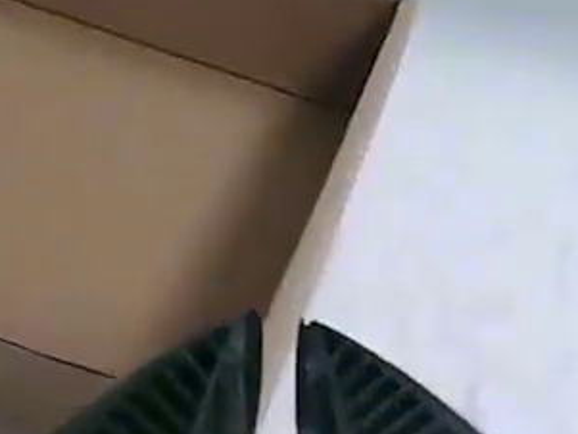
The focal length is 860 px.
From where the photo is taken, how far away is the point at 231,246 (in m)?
0.260

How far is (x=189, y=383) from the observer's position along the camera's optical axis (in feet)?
0.395

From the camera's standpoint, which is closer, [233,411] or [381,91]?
[233,411]

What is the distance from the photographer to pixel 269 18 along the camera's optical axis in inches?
11.38

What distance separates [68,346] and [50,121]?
0.085 m

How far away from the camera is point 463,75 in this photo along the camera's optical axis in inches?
13.06

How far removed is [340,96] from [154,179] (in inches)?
2.89

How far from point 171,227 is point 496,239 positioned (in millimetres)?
104

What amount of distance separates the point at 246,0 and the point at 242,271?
0.306 ft

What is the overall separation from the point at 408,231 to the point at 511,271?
3.5 centimetres

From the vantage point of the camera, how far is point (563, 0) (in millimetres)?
380

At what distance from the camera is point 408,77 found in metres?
0.324

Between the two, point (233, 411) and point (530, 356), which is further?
point (530, 356)

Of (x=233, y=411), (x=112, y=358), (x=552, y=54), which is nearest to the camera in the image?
(x=233, y=411)

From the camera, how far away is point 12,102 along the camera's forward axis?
0.932 ft

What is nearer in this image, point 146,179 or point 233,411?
point 233,411

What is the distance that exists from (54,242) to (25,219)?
12mm

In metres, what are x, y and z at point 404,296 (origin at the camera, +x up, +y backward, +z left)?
(-0.024, -0.256, -0.034)

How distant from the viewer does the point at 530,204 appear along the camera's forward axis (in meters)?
0.291

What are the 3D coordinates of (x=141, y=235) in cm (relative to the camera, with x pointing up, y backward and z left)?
(-0.5, -25.7, 4.4)

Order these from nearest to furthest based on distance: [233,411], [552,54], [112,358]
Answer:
[233,411] → [112,358] → [552,54]

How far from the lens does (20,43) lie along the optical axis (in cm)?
30.3

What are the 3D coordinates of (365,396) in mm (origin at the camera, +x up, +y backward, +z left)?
(-24, -117, -10)
